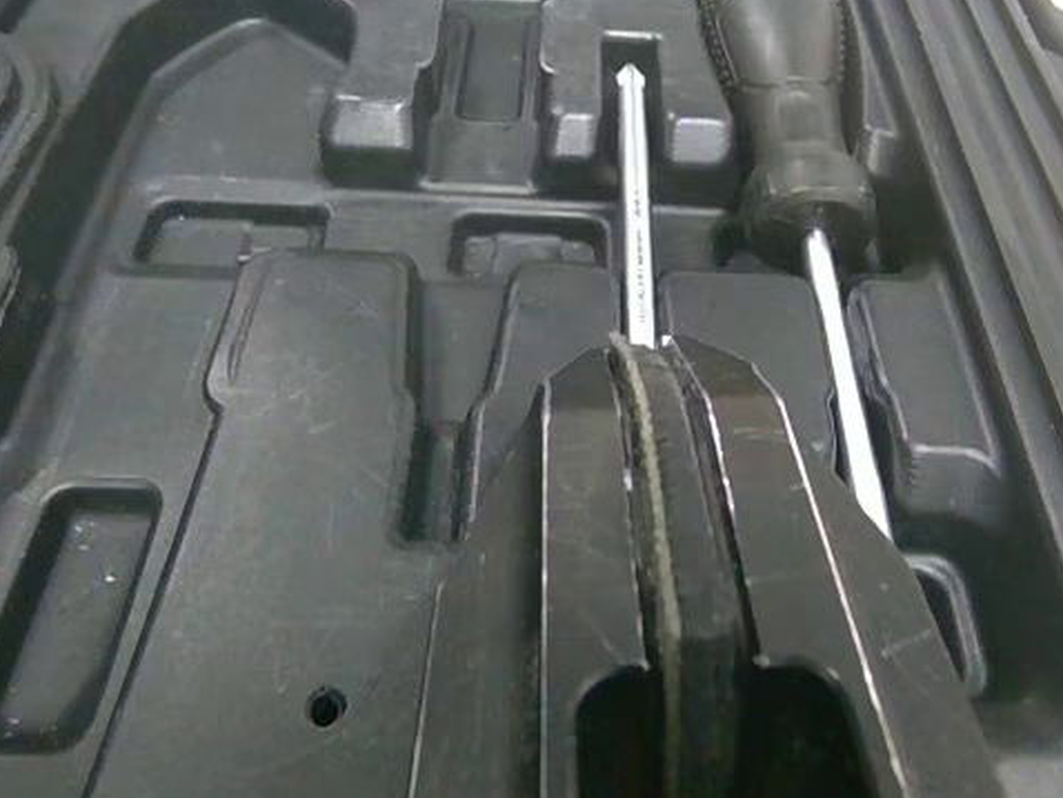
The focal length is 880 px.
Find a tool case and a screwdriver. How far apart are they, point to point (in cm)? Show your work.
Tool case: pixel (259, 519), depth ≈ 9.7 cm
Screwdriver: pixel (772, 7), depth ≈ 15.3 cm
Difference across the image ≈ 10.1 cm
Depth difference = 15.3 − 9.7 = 5.6 cm
Straight-line distance = √(difference across the image² + depth difference²) = √(10.1² + 5.6²) = 11.5 cm
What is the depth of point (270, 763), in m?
0.082
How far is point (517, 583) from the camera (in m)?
0.063
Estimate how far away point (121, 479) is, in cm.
11.1
